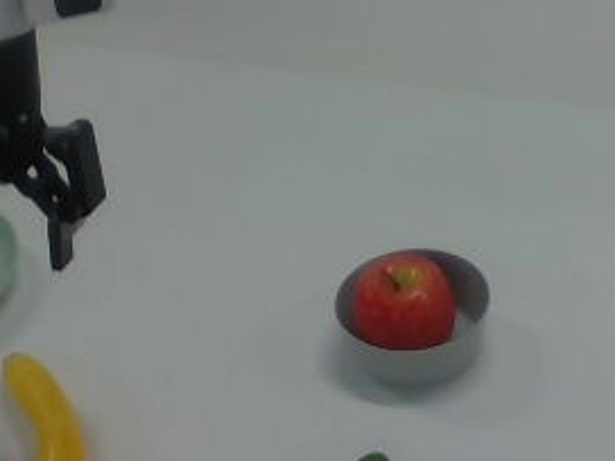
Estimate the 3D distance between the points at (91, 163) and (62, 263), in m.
0.075
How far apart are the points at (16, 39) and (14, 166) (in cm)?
8.2
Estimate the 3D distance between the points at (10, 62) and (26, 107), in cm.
3.4
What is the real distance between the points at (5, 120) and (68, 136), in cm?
4.3
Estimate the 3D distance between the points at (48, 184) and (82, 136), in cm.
5.0
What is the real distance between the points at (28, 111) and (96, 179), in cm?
6.4
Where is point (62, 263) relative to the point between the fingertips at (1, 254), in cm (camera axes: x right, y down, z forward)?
4.5, 0.4, -2.1
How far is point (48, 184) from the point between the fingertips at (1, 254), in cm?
6.8
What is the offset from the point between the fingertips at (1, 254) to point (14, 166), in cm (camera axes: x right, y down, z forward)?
2.0, -6.1, -5.5
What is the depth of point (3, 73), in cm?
85.0
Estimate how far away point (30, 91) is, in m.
0.873
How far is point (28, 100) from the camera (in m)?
0.872
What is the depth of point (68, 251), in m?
0.911
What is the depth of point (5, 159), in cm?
88.1
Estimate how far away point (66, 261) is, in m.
0.914
